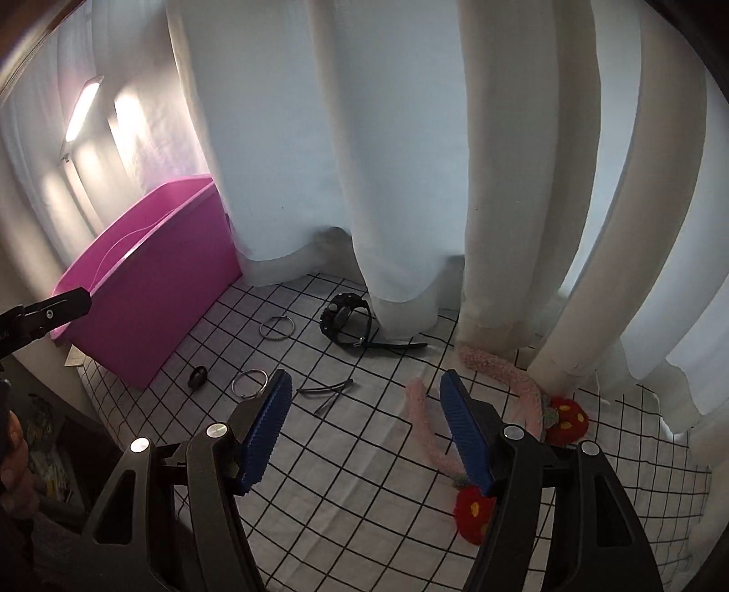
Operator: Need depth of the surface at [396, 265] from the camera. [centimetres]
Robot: Estimated at 28.5 cm.
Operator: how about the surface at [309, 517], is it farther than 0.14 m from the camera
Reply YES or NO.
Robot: YES
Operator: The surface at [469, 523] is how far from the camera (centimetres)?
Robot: It's about 19.1 cm away.
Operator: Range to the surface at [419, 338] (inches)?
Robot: 14.1 in or so.
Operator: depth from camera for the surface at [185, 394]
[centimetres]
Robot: 33.3 cm from the camera.
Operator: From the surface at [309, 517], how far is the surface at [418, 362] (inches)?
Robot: Around 8.7 in, point to point.
